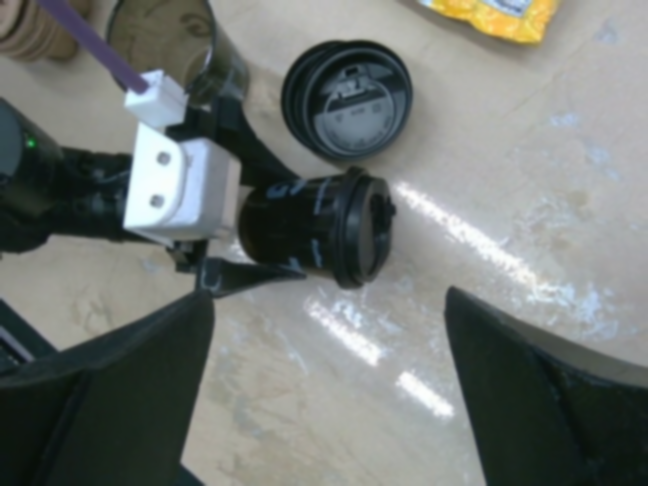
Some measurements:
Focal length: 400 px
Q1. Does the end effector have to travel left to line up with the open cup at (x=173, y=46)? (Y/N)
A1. Y

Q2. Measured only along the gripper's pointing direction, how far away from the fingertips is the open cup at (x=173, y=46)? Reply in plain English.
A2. Around 267 millimetres forward.

